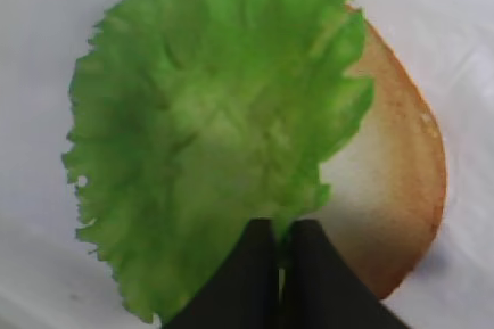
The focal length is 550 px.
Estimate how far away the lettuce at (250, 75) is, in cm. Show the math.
True size ≈ 9.3 cm
Endpoints: (79, 204), (344, 6)
Size in the image = √((344 − 79)² + (204 − 6)²) = 331 px
Depth = focal length × true size ÷ size in the image = 550 × 9.3 ÷ 331 = 15.5 cm
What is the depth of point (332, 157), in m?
0.155
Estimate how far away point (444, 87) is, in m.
0.162
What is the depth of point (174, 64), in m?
0.154
